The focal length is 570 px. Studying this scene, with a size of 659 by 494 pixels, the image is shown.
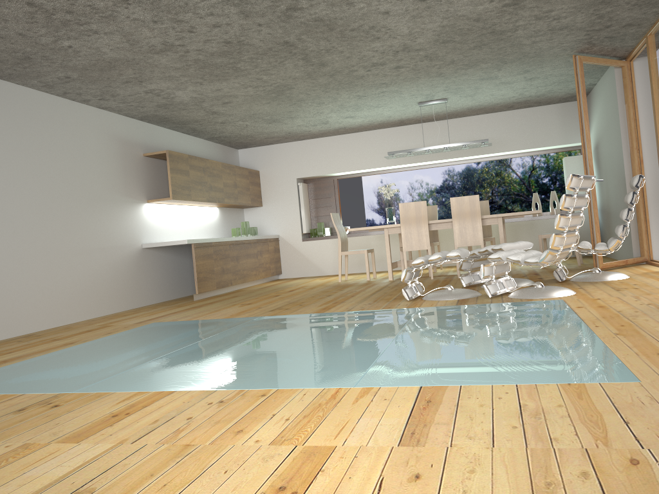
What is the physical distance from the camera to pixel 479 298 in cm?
497

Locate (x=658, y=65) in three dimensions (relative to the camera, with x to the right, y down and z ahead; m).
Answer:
(3.27, -1.63, 5.67)

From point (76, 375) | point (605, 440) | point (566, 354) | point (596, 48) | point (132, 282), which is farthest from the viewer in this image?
point (132, 282)

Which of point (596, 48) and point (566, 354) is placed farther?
point (596, 48)

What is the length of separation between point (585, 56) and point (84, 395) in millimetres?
6100

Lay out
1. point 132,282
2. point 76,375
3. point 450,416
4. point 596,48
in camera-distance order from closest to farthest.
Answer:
point 450,416, point 76,375, point 596,48, point 132,282

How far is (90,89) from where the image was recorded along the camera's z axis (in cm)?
602

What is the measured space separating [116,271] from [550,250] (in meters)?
4.90

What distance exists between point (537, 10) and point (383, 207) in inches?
221

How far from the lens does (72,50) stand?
4878 millimetres

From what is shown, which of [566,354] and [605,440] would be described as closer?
[605,440]

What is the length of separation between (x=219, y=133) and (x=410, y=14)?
15.8 feet

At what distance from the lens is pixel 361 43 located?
538cm

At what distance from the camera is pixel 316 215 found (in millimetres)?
10572

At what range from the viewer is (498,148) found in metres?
9.33

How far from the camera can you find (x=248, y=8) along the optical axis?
436 cm

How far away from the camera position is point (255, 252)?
932 centimetres

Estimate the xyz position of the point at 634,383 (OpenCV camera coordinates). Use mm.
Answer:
(1130, 571, 2115)

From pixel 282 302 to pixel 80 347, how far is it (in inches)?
92.2

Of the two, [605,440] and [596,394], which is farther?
[596,394]

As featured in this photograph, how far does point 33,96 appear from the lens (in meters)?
5.84

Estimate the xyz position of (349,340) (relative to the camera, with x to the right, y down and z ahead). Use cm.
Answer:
(13, 69, 354)

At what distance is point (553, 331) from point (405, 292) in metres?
2.06
